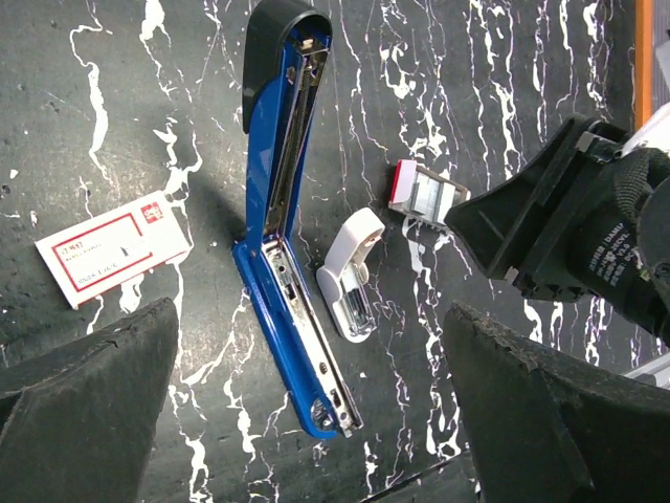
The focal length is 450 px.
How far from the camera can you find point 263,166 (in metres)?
0.217

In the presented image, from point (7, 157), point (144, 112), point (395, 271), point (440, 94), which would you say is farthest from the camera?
point (440, 94)

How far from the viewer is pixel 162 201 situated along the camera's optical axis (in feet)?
0.815

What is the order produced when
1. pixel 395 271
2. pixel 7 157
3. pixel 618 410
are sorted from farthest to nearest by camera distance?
1. pixel 395 271
2. pixel 7 157
3. pixel 618 410

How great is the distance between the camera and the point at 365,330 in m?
0.331

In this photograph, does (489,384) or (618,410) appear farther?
(489,384)

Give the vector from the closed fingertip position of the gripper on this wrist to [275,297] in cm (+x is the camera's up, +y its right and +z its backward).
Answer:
(-0.9, -2.8, -13.0)

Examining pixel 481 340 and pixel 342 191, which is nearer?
pixel 481 340

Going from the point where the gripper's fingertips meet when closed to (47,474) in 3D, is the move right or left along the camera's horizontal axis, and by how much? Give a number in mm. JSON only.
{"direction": "left", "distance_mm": 41}

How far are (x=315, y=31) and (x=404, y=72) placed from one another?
0.690ft

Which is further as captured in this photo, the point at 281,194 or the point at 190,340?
the point at 190,340

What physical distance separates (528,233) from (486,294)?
0.173 m

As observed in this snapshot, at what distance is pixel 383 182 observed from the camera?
0.355 m

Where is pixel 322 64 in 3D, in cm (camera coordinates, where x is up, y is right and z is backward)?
(7.5, -0.5, -18.2)

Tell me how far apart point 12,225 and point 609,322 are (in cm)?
59.0

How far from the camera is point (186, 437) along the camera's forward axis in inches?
10.69

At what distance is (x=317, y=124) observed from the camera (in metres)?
0.322

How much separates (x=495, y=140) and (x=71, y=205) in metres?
0.356

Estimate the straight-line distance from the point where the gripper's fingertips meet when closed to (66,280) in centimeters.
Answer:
14.8

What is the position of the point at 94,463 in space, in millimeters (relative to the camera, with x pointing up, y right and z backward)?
(-44, -50, -91)

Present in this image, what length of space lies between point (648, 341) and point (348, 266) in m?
0.498

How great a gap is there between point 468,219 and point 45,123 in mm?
257

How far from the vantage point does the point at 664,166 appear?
8.80 inches

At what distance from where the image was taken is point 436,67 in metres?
0.385

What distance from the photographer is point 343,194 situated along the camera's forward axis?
0.334 metres

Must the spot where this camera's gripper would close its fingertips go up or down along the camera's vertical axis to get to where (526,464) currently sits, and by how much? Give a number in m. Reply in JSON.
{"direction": "down", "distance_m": 0.024}

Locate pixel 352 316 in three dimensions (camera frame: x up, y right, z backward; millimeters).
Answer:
(-47, 12, -323)
